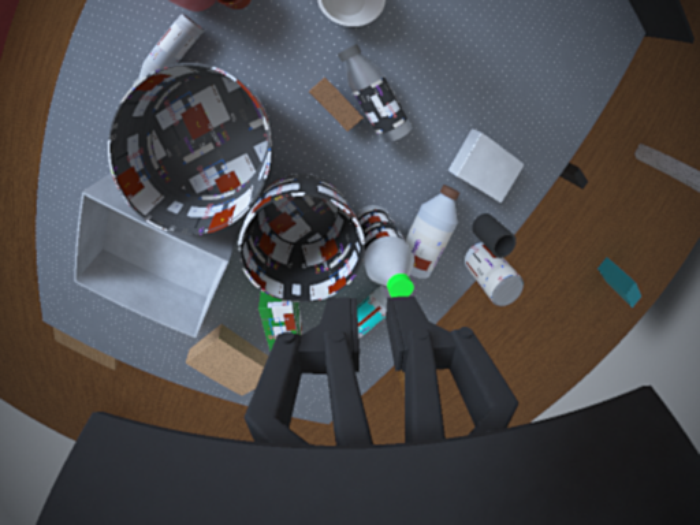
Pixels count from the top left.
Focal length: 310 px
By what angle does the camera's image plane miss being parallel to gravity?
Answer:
Approximately 56°
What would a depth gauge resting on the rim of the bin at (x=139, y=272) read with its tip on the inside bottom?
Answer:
Approximately 10.3 cm
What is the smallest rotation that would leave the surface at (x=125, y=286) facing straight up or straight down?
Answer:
Approximately 90°
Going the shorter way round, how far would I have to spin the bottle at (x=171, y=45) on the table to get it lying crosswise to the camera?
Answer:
Approximately 43°
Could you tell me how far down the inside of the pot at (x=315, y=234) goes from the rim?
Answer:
Approximately 13.1 cm
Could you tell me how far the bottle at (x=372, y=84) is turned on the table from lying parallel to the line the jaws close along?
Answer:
Approximately 59°
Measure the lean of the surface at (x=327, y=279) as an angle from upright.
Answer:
Approximately 2°
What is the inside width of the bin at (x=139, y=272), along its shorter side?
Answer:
Approximately 16.4 cm
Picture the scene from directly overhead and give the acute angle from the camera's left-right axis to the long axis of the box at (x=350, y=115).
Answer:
Approximately 48°
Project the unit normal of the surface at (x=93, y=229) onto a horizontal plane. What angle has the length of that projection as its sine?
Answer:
Approximately 90°
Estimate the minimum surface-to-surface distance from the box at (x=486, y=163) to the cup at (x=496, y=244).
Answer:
Approximately 3.4 cm
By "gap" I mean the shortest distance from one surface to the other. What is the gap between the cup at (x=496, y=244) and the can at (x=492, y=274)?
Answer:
Approximately 0.9 cm
